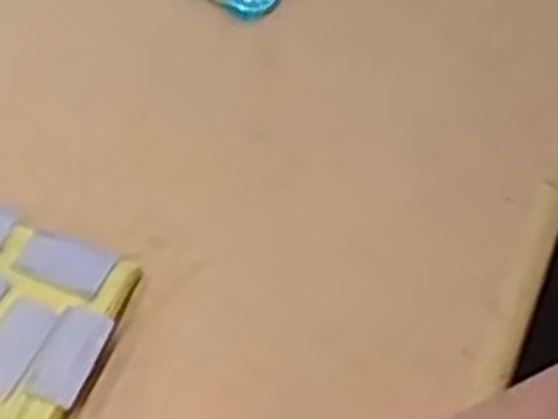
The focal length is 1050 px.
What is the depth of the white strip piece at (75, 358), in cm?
44.3
